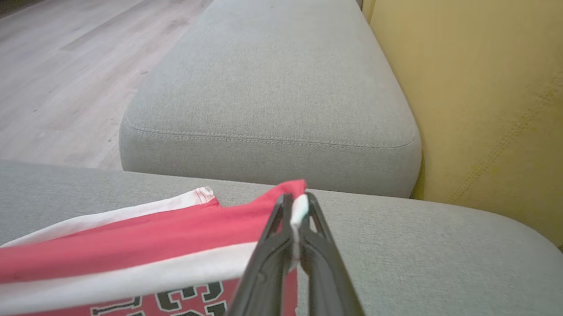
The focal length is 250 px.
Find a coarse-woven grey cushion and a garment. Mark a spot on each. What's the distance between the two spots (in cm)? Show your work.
Coarse-woven grey cushion: at (269, 106), depth: about 43.7 cm
Garment: at (28, 274), depth: about 13.5 cm
Offset in the image plane: about 21.3 cm
Depth offset = 43.7 - 13.5 = 30.2 cm
Straight-line distance = sqrt(offset in the image plane^2 + depth offset^2) = sqrt(21.3^2 + 30.2^2) = 37.0 cm
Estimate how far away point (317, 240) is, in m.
0.079
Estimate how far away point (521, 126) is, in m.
0.311
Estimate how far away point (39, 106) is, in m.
0.963
